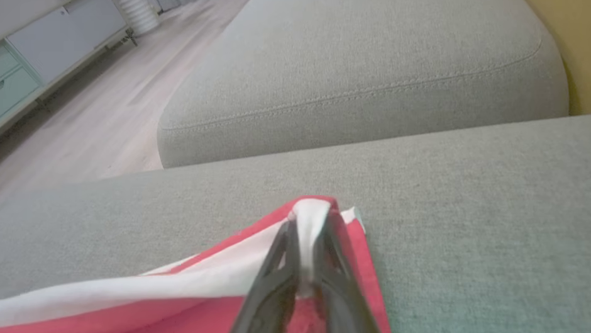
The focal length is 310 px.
what is distance of pixel (148, 75) to the camera
(Unit: inches) Reply in plain English.
Its depth is about 79.8 in.

Range to pixel (170, 260)? (Unit: inches) Reply in plain English.
About 7.6 in.

Guess how far pixel (375, 232) is from the lens. (Unit: inches) Reply in plain English.
Depth: 6.2 in.

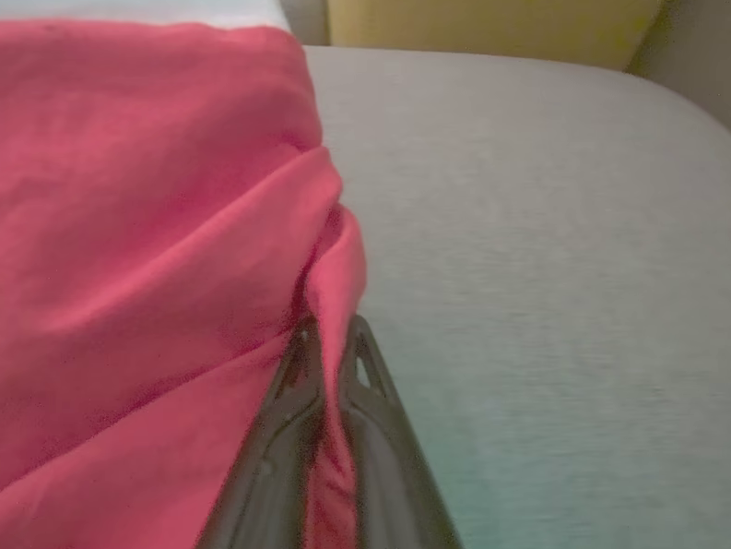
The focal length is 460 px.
what is distance of pixel (454, 4) to the camera
(Unit: inches) Reply in plain English.
Its depth is about 16.3 in.

Range to pixel (475, 282)? (Unit: inches) Reply in plain English.
About 7.9 in.

Guess how far pixel (696, 213) is from the lens. (Unit: inches) Reply in plain English.
Depth: 10.2 in.

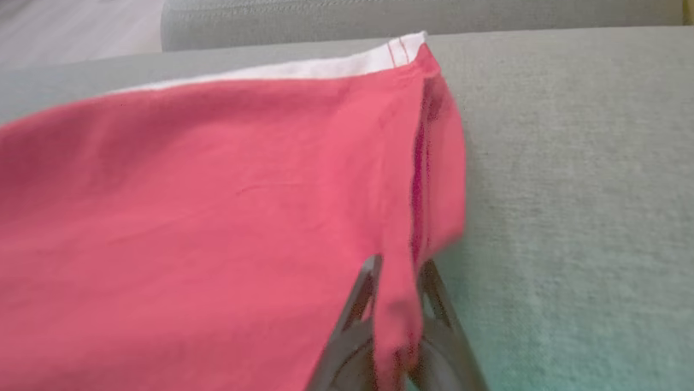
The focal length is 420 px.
what is distance of pixel (226, 376) to the camera
(Unit: inches) Reply in plain English.
Its depth is about 4.1 in.

Range to pixel (673, 258)? (Unit: inches) Reply in plain English.
About 4.5 in.

Guess how far pixel (259, 141) is from the lens. (Unit: inches) Reply in plain English.
Depth: 6.4 in.

